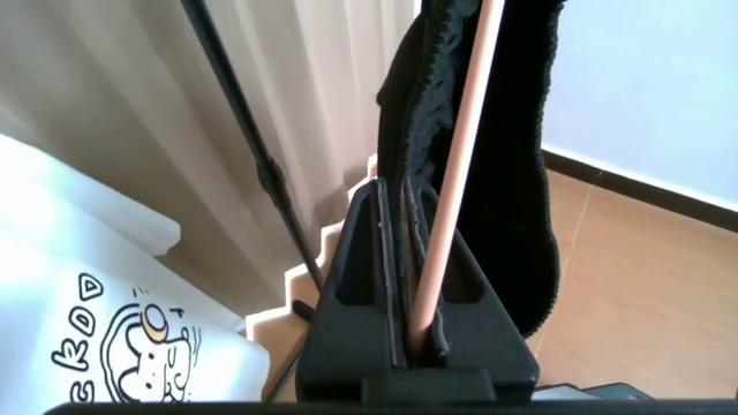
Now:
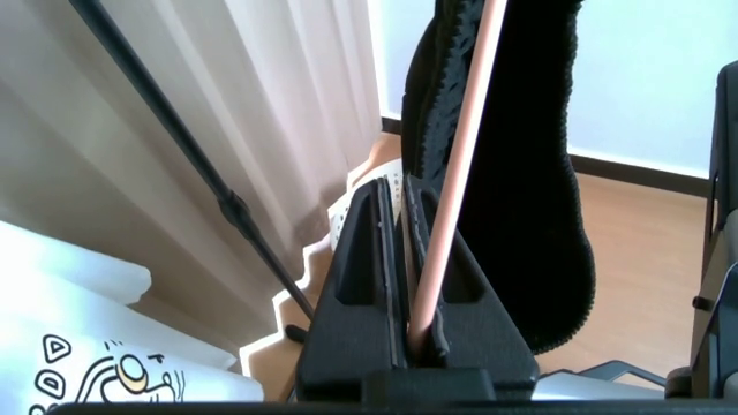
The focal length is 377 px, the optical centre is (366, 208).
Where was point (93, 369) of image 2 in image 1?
[121, 313]
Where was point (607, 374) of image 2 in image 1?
[611, 395]
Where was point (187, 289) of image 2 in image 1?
[207, 251]
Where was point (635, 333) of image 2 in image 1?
[645, 358]
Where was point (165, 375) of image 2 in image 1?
[184, 329]
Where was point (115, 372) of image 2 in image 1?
[140, 320]
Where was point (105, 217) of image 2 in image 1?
[141, 167]
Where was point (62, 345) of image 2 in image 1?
[95, 285]
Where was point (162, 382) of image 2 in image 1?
[180, 335]
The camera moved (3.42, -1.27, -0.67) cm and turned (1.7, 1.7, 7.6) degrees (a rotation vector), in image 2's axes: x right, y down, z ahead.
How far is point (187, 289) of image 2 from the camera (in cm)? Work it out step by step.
In image 1: (207, 251)
Lens distortion: small
Corrected for the turn = (207, 251) rotated by (-1.7, -1.7, -7.6) degrees = (201, 285)
Disparity in x = 201 - 187 = 14 px
Pixels from centre = 201 - 366 = -165 px
Depth = (focal length × move right - pixels from centre × move ahead) / disparity = (377 × 3.42 - (-165) × (-0.67)) / 14 = (1289.34 - 110.55) / 14 = 1178.79 / 14 = 84.2 cm
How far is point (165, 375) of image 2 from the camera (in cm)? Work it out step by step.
In image 1: (184, 329)
Lens distortion: small
Corrected for the turn = (184, 329) rotated by (-1.7, -1.7, -7.6) degrees = (187, 368)
Disparity in x = 187 - 165 = 22 px
Pixels from centre = 187 - 366 = -179 px
Depth = (focal length × move right - pixels from centre × move ahead) / disparity = (377 × 3.42 - (-179) × (-0.67)) / 22 = (1289.34 - 119.93) / 22 = 1169.41 / 22 = 53.2 cm
